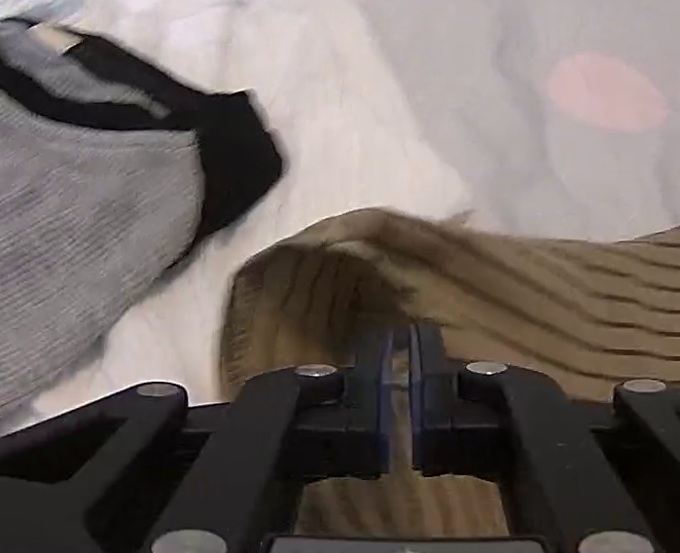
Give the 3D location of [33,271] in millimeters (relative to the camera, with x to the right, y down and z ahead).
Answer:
(-88, 1, 198)

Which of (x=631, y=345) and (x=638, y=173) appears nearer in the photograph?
(x=631, y=345)

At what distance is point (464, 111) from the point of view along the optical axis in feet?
1.168

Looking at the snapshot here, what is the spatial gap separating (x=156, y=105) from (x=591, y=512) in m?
0.213

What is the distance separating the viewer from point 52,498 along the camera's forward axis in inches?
2.75

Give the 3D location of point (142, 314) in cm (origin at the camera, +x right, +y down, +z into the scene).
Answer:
(-5.7, 1.2, 20.6)

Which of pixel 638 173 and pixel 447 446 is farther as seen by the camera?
pixel 638 173

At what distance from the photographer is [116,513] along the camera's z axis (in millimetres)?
74

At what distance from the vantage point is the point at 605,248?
289 mm

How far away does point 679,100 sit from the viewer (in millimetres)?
386

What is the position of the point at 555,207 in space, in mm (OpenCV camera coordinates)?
(98, -30, 322)

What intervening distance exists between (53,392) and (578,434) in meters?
0.148

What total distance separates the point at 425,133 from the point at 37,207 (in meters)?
0.194

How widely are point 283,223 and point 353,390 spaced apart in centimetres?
14.3

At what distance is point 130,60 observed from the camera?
0.254 m

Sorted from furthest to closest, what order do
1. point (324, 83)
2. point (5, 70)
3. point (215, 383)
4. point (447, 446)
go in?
point (324, 83)
point (5, 70)
point (215, 383)
point (447, 446)

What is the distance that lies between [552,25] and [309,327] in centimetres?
31.3

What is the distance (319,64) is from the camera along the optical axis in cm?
29.2

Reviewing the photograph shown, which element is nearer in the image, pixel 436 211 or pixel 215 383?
pixel 215 383

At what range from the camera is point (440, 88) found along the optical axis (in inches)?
14.41

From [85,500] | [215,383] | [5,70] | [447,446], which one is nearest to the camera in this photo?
[85,500]

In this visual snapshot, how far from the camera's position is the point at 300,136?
0.268 metres

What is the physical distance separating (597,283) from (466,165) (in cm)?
9.2
